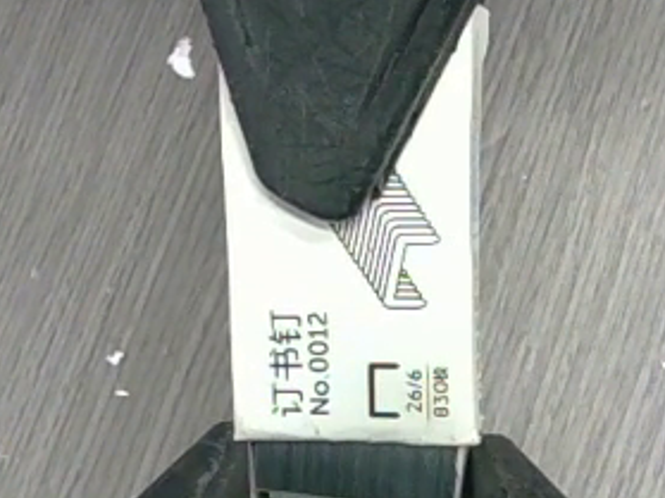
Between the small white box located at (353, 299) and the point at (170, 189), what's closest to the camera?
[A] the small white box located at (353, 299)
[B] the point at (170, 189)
A
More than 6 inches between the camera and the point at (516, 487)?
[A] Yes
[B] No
B
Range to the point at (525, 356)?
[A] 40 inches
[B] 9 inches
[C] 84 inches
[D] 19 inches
B
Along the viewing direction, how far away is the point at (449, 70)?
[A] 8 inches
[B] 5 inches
B
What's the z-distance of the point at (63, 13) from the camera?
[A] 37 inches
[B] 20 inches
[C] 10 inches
C
